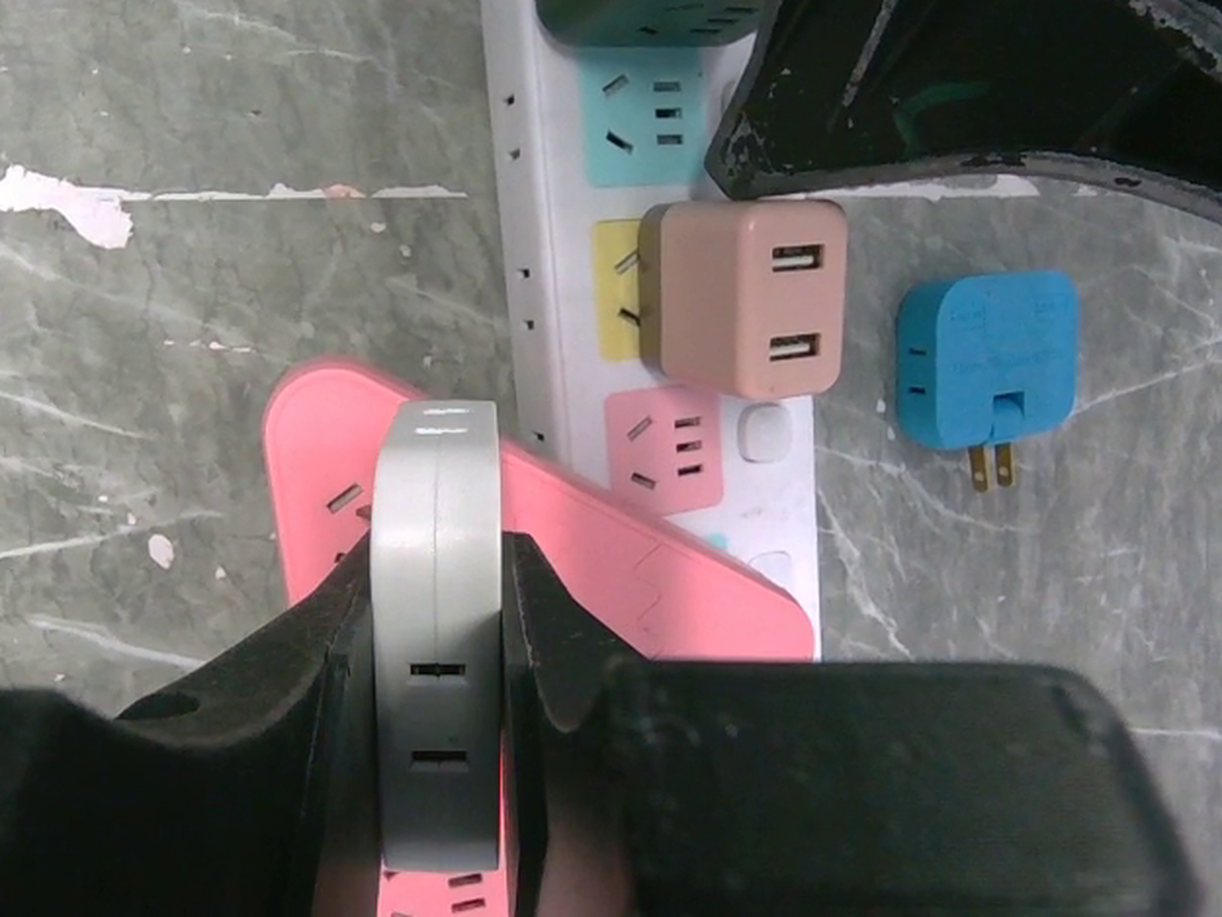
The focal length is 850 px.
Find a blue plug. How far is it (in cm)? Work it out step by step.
Position in the image: (986, 325)
Edges: (987, 274), (987, 485)
Apparent span = 485 − 274 = 211 px
Real span ≈ 7.1 cm
Distance from the camera = focal length × real span / apparent span = 850 × 7.1 / 211 = 28.6 cm
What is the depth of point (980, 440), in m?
0.280
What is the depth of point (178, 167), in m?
0.199
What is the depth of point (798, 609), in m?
0.194
